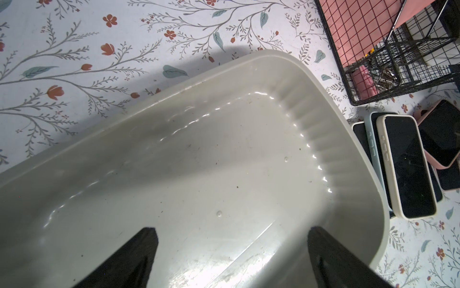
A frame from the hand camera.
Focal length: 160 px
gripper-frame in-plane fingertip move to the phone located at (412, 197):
28 centimeters to the right, then 9 centimeters down.
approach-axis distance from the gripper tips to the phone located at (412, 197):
12 centimeters.
